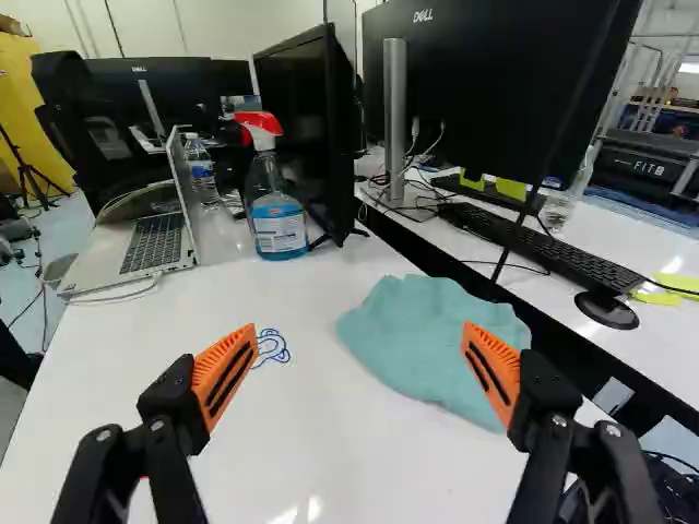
<question>Between the white table @ (317, 438) and the upright spray bottle @ (275, 207), how far is it?</question>
<answer>Approximately 38.3 centimeters</answer>
<question>Distance, the mouse @ (606, 311) to the black monitor @ (312, 124)?</question>
<answer>Approximately 58.3 centimeters</answer>
<question>Which is closest to the camera between the spot at (157, 86) and the large monitor @ (492, 93)?</question>
<answer>The large monitor @ (492, 93)</answer>
<question>I'm trying to tell which is farther from the camera, the black monitor @ (312, 124) or the open laptop @ (163, 235).</question>
<answer>The open laptop</answer>
<question>Work out how far the large monitor @ (492, 93) is from the spot at (184, 275).</question>
<answer>Approximately 70.6 centimeters</answer>
